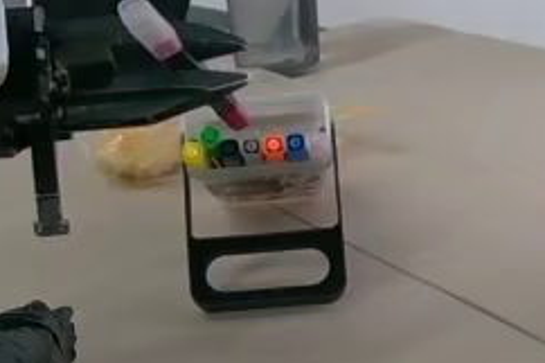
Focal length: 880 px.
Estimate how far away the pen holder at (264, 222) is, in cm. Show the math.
Real span ≈ 10.0 cm
Edge pixels: (254, 100), (271, 307)
Span in pixels = √((271 - 254)² + (307 - 100)²) = 208 px
Depth = focal length · real span / span in pixels = 880 · 10.0 / 208 = 42.3 cm
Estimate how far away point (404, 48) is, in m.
0.825
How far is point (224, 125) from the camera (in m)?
0.413
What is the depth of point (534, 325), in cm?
38.9
